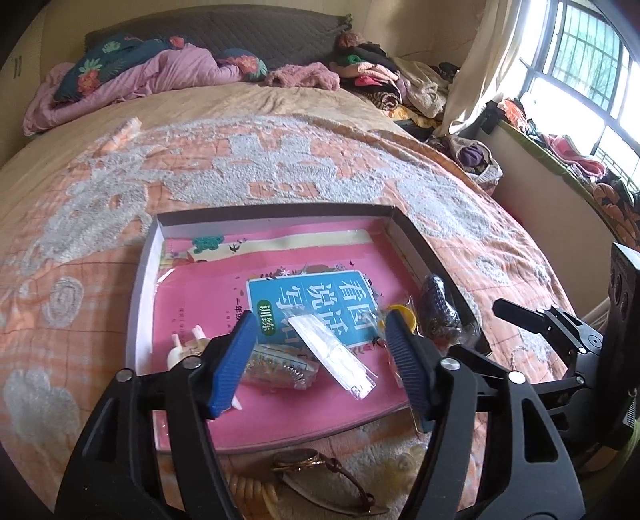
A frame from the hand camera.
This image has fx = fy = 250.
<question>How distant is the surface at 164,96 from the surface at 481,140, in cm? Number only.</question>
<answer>209.1</answer>
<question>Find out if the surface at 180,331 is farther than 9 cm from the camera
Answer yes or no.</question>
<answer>Yes.</answer>
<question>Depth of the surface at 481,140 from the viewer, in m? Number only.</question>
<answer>1.465</answer>
